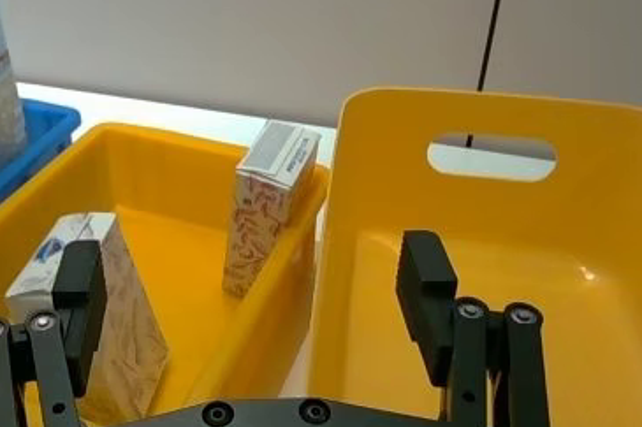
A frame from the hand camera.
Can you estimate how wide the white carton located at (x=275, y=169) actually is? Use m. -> 0.034
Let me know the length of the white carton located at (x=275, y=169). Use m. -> 0.102
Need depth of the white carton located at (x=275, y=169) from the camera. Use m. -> 0.389
